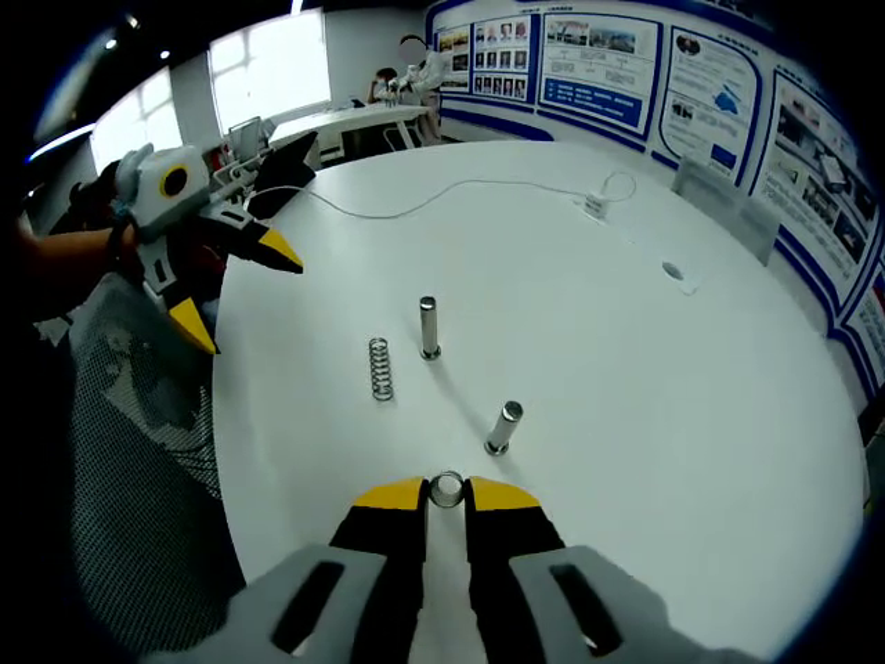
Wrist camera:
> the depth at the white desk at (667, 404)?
20.6 cm.
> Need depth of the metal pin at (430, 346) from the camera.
22.9 cm.
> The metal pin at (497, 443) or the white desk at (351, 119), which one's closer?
The metal pin.
